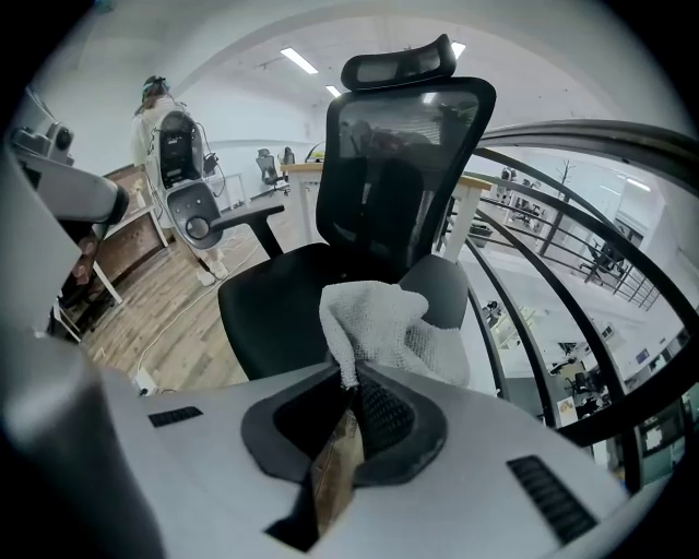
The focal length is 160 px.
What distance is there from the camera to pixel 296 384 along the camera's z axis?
7.1 cm

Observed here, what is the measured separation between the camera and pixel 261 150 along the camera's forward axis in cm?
287.5

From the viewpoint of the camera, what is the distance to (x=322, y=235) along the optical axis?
25.06 inches

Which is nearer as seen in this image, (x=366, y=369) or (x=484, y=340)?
(x=366, y=369)

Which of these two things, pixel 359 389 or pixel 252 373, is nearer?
pixel 359 389

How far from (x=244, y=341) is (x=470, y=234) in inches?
69.62

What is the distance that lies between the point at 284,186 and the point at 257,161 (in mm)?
1052

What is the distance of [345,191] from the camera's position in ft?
1.568

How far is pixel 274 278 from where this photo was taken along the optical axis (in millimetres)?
468

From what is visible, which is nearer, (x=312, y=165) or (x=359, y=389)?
(x=359, y=389)

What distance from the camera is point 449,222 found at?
1.086m

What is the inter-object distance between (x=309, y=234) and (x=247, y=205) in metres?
3.147

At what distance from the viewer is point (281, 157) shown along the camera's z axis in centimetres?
304.0

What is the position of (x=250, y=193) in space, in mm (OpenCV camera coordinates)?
(-2399, -2095, 3292)

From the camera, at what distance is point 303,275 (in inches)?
19.28

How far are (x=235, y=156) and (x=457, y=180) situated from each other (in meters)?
4.221

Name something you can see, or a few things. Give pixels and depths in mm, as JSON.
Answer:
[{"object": "cloth", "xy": [388, 328], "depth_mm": 120}]

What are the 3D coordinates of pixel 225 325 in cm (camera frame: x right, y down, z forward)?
(-33.4, 11.8, 36.8)
